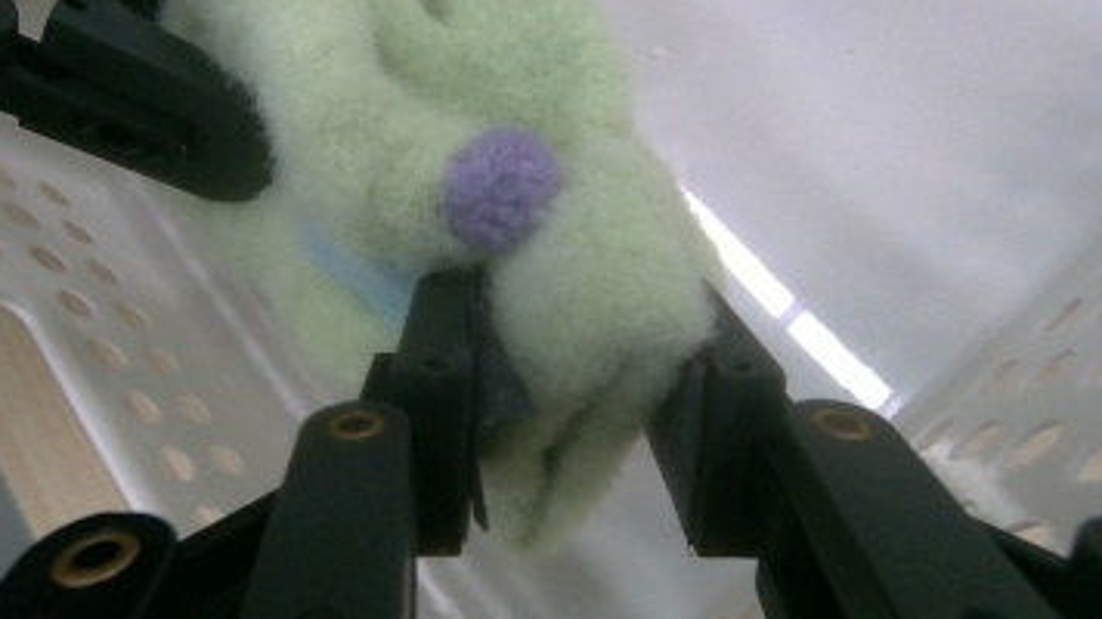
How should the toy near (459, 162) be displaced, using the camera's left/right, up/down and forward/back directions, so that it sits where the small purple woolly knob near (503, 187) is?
0.2in to the right, 0.1in down, 0.0in back.
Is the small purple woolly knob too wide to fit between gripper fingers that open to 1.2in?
No.
